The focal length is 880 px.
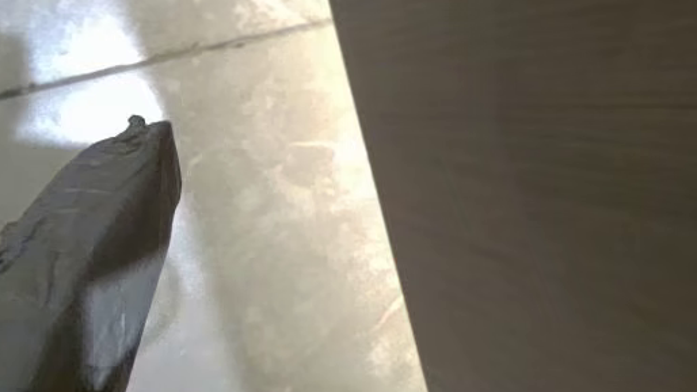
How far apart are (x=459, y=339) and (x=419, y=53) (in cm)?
11.4

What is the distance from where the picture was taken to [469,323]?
0.320m

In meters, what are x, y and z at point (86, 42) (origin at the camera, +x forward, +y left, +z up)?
(0.573, 0.163, 0.096)

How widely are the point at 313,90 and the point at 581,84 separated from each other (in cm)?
42.5

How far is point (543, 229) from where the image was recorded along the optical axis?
0.787ft

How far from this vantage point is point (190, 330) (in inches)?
23.92

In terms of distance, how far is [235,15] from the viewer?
0.596 meters

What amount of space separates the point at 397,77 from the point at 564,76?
0.381 feet

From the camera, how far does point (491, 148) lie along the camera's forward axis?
256 millimetres

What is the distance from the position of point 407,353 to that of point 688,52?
20.22 inches

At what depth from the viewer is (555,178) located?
22.5 centimetres

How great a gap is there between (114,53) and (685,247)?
46.5 centimetres

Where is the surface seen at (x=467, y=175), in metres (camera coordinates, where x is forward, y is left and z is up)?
(0.281, -0.038, 0.006)

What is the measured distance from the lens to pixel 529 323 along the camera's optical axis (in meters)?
0.267

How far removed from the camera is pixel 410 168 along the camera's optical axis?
1.097 ft

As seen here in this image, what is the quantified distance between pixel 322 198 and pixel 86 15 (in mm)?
192

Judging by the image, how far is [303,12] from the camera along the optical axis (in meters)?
0.608

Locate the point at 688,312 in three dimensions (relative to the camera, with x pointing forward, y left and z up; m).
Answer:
(0.185, -0.074, -0.025)
